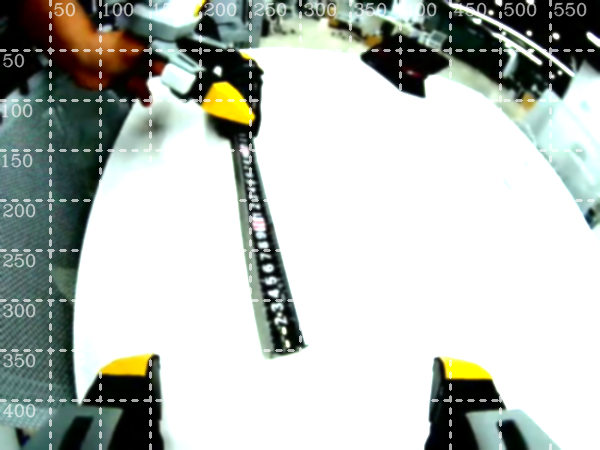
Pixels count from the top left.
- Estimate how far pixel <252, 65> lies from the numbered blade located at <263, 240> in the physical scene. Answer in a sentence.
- The estimated distance from pixel <252, 65> to the numbered blade located at <263, 240> is 8.1in.
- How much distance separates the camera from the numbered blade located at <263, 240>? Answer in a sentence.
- The camera depth at the numbered blade located at <263, 240> is 7.7in.
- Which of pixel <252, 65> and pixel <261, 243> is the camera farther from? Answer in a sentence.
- In terms of distance to the camera, between pixel <252, 65> and pixel <261, 243> the larger belongs to pixel <252, 65>.
